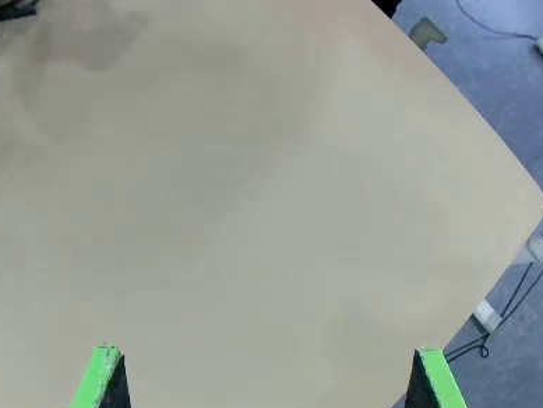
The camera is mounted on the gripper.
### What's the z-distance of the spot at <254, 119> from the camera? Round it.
50 cm

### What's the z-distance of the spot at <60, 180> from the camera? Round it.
45 cm

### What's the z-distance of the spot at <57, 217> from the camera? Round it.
44 cm

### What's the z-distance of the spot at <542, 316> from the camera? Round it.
149 cm

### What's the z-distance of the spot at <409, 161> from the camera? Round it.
52 cm

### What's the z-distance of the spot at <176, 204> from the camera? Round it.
46 cm

